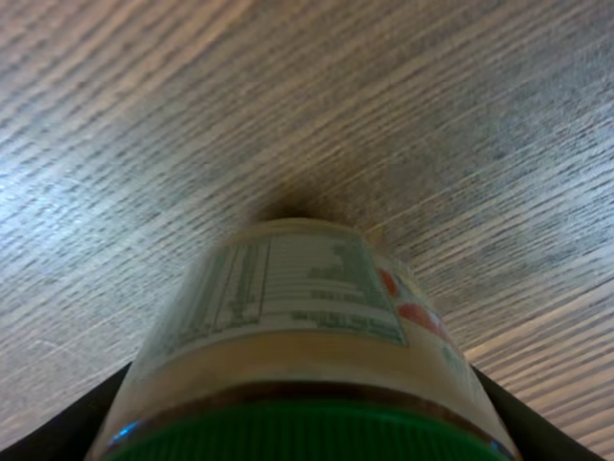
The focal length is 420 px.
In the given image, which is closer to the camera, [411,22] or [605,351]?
[411,22]

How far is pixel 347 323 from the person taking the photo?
6.9 cm

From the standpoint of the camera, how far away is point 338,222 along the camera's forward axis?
0.12 m

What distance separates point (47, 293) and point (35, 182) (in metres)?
0.04

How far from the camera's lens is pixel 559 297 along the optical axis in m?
0.13

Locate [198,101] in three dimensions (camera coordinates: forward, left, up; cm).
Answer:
(10.7, 2.8, 3.3)

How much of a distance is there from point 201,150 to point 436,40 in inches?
2.59

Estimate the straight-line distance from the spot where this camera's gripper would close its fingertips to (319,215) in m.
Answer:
0.05

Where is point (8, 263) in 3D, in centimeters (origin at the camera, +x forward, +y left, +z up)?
(12.6, 9.2, -1.0)

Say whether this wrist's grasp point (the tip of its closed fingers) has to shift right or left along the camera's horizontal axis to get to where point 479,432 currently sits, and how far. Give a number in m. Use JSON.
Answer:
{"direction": "right", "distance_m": 0.026}

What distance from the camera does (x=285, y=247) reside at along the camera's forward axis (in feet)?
0.29

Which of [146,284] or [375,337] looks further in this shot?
[146,284]

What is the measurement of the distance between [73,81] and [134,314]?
0.234ft

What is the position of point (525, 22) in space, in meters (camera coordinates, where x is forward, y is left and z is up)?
(0.099, -0.052, 0.050)

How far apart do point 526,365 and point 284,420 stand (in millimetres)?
117

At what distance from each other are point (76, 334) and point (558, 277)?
0.508 ft

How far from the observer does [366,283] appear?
8.1 centimetres

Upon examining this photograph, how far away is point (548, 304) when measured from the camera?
12.9 centimetres

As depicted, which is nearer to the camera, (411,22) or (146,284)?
(411,22)

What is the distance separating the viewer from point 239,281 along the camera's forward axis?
81 mm

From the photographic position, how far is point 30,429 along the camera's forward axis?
154mm

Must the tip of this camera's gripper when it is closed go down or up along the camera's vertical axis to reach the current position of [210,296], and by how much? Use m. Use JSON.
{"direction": "up", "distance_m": 0.022}

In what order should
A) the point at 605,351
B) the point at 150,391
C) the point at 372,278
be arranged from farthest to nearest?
the point at 605,351 > the point at 372,278 > the point at 150,391

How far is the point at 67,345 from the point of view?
0.454 ft

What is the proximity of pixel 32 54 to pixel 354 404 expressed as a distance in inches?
4.40

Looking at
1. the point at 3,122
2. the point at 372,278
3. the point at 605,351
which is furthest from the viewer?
the point at 605,351

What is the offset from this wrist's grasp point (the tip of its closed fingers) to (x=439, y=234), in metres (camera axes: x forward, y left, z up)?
(0.026, -0.039, 0.033)
